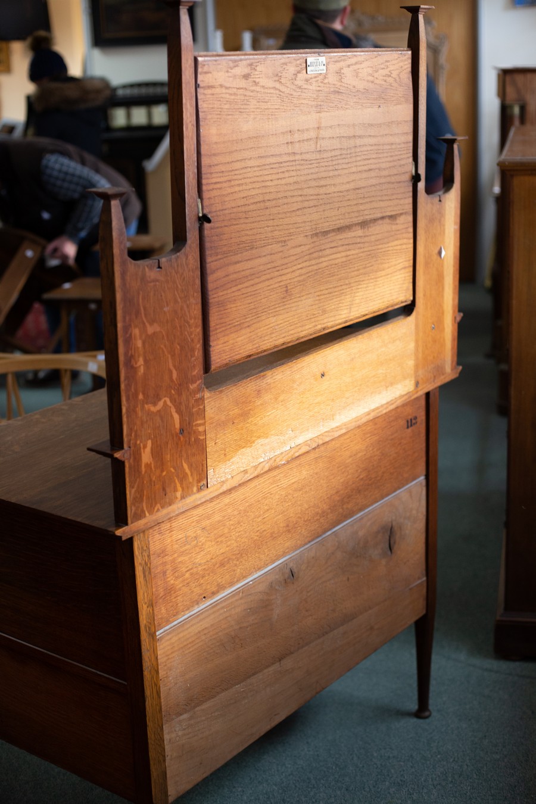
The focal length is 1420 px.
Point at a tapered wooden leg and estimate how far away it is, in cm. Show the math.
Pixel: (432, 562)
Edge pixels: (422, 719), (436, 388)
Span in the image = sqrt((436 - 422)^2 + (719 - 388)^2) = 331 px
Actual span ≈ 80.5 cm
Depth = focal length * actual span / span in the image = 1420 * 80.5 / 331 = 345.3 cm
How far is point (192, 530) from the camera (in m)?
2.75
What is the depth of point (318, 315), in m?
2.87
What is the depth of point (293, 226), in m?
2.77
